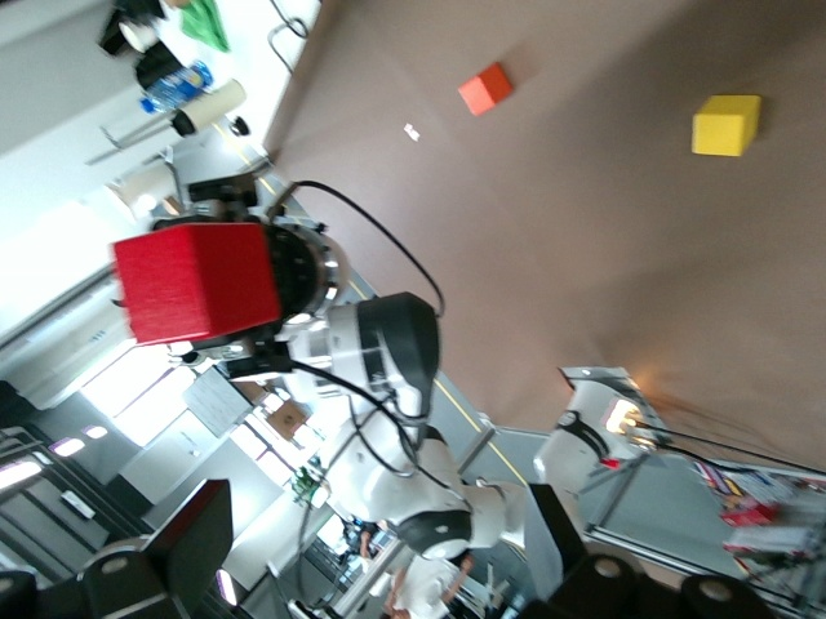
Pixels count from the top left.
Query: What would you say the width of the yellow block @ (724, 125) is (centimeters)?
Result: 7.3 cm.
